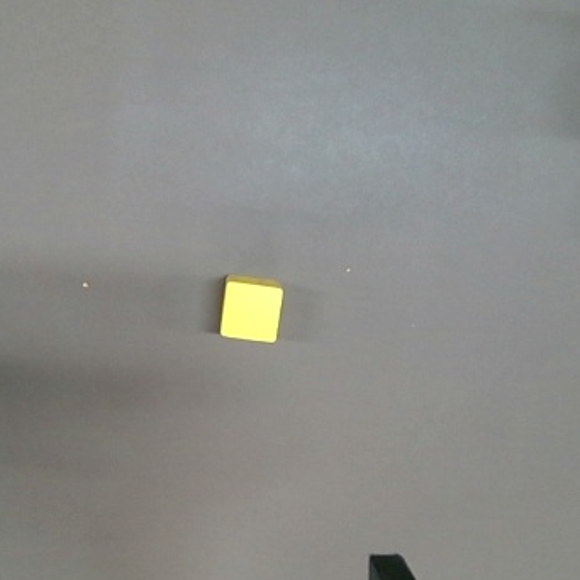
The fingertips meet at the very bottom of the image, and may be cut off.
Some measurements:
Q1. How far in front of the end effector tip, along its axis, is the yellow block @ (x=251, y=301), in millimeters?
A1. The yellow block @ (x=251, y=301): 407 millimeters.

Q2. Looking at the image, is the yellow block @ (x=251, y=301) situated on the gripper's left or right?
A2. I'd say right.

